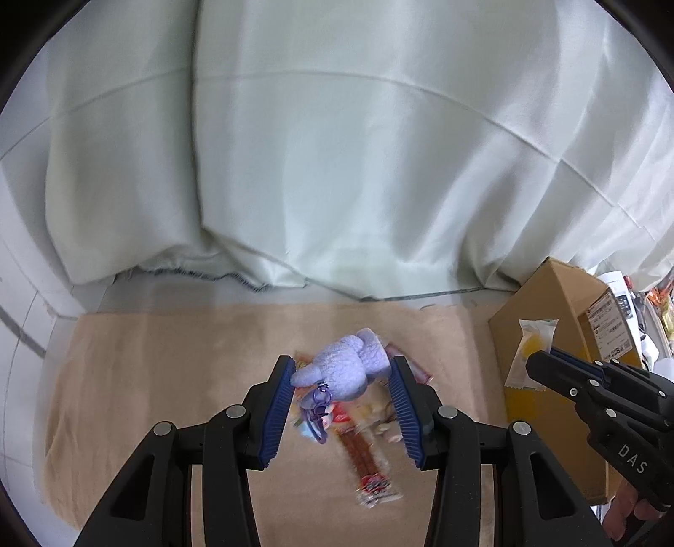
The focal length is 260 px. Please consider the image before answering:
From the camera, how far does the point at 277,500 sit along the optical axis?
0.21m

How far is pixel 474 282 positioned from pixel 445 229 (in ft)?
0.50

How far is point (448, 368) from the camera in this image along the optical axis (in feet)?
1.11

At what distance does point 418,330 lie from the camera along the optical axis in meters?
0.37

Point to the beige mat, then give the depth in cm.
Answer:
(169,379), 26.8 cm

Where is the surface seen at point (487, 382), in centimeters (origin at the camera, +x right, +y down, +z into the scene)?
(21.8, 13.5, 33.0)

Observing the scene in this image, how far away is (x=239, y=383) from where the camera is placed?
0.29 meters

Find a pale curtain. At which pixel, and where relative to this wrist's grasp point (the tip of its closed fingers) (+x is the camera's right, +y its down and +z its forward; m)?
(337, 168), offset (-0.005, -0.174, 0.139)

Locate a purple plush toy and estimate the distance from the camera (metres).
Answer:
[343,367], 0.106 metres

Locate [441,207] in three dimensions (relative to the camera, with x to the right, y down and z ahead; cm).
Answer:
(13.8, -11.9, 33.0)

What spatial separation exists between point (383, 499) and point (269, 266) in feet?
1.10

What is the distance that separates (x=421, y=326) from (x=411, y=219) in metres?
0.16

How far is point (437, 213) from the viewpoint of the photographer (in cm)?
34.0

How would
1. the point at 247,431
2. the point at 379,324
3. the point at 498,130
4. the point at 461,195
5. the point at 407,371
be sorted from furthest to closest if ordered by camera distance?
the point at 379,324
the point at 461,195
the point at 498,130
the point at 407,371
the point at 247,431

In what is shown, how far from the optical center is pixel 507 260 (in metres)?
0.43

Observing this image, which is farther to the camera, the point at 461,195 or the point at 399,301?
the point at 399,301

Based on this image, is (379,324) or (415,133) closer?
(415,133)

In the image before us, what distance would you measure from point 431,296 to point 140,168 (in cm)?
44.6

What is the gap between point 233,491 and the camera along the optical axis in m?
0.04

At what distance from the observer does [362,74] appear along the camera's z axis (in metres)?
0.18
